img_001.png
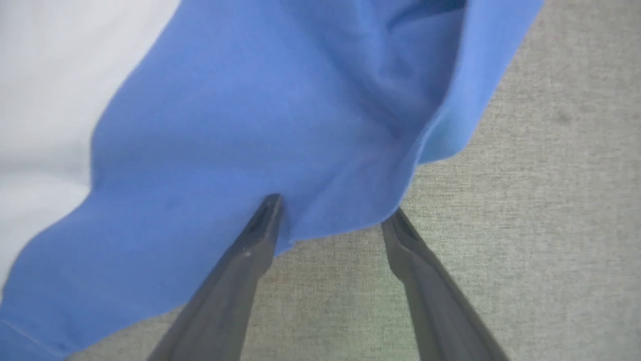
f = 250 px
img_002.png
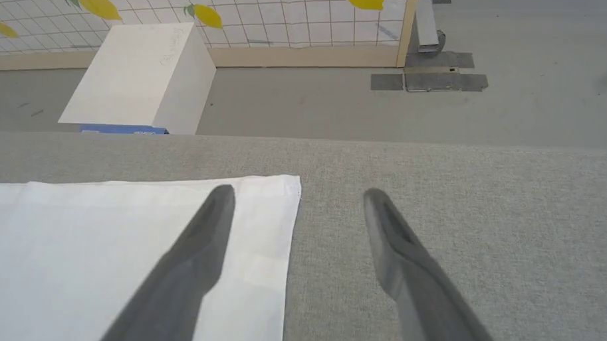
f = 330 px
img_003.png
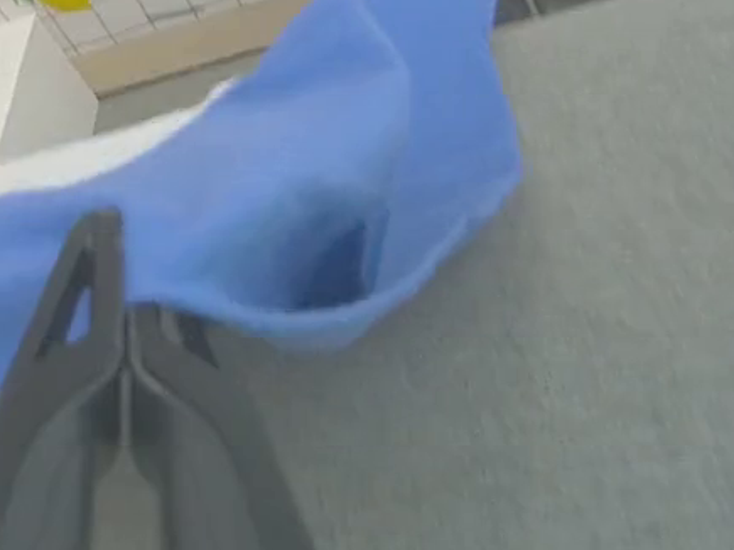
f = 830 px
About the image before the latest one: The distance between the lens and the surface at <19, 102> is 869 mm.
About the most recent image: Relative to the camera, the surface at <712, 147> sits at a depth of 262 mm.
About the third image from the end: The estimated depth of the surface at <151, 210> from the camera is 100 mm.
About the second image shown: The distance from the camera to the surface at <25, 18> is 740 mm.
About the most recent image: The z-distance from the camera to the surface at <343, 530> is 219 mm.
